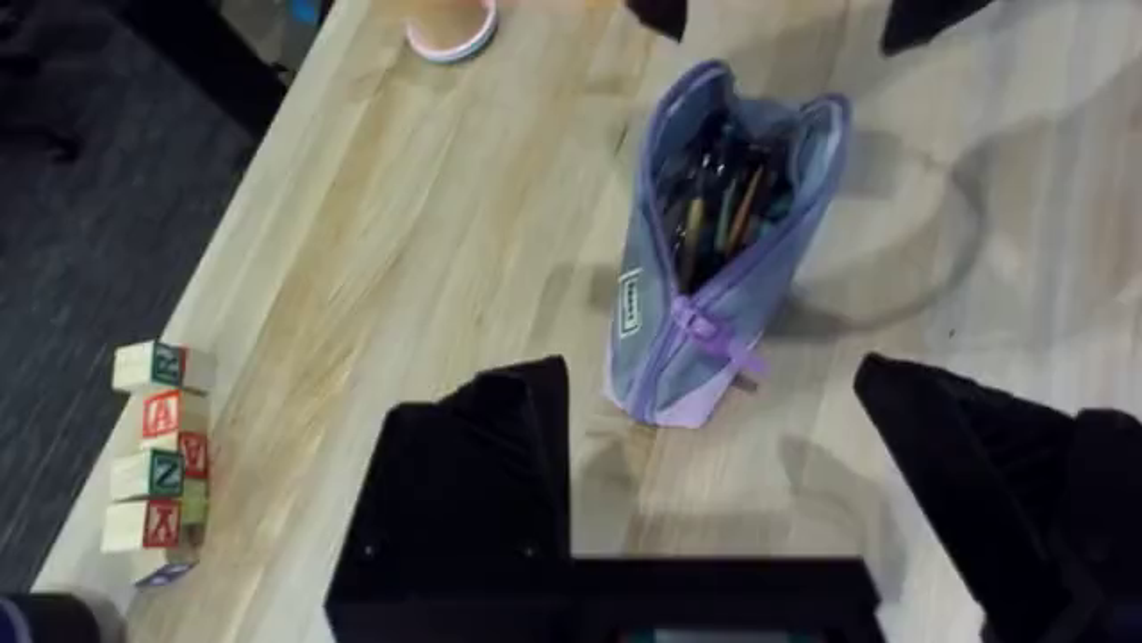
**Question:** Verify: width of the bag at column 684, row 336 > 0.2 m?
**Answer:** no

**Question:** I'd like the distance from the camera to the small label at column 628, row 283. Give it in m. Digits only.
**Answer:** 0.396

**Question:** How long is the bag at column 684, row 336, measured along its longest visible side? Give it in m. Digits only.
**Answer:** 0.220

